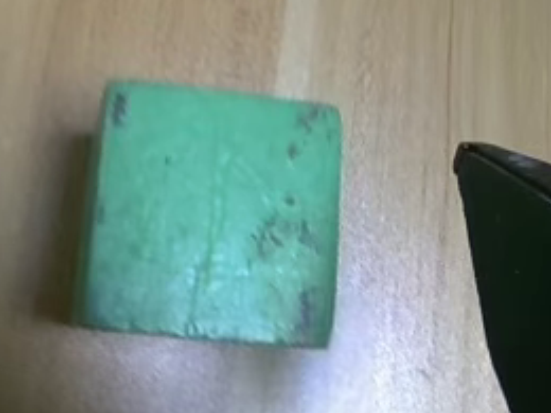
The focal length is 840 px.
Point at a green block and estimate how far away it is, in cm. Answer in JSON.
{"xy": [215, 187], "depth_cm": 12.9}
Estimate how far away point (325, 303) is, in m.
0.129
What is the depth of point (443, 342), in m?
0.167
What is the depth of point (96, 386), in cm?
15.6
